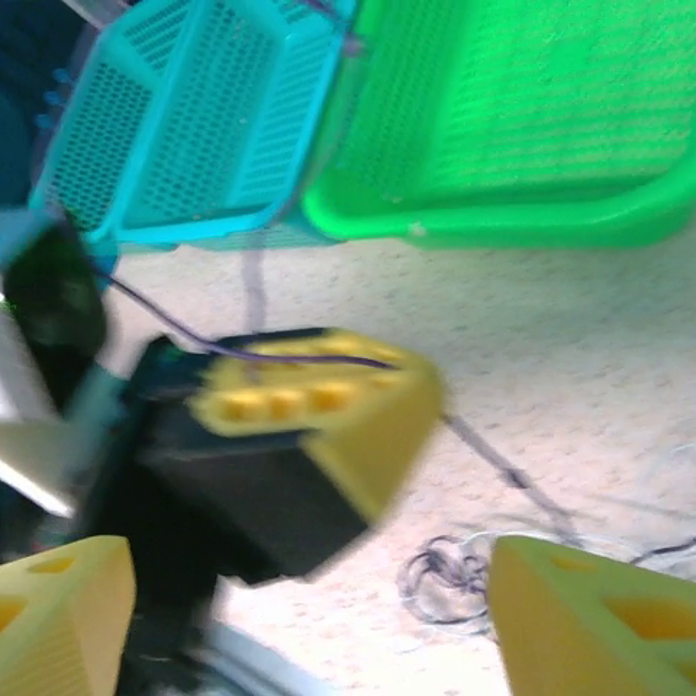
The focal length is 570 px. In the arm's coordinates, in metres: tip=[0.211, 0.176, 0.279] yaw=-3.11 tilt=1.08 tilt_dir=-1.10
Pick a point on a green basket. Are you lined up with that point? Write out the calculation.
Green basket: at (516, 122)
Spot straight below the gripper: (647, 610)
Gap right in the picture ≈ -0.002 m
Gap up in the picture ≈ 0.330 m
Picture right, in the arm's axes = (cos(yaw), sin(yaw)) = (cos(-3.11), sin(-3.11)) = (-1.000, -0.032)
Picture up, in the arm's axes = (-sin(yaw), cos(yaw)) = (0.032, -1.000)
Move = gap right × picture right + gap up × picture up = -0.002 × (-1.000, -0.032) + 0.330 × (0.032, -1.000) = (0.013, -0.330) m
Target = tip + move = (0.211, 0.176) + (0.013, -0.330) = (0.224, -0.154) m
Length of the move = √(0.013² + (-0.330)²) = 0.330 m
Lined up (within 0.02 m)? 0.330 ≥ 0.02, so no
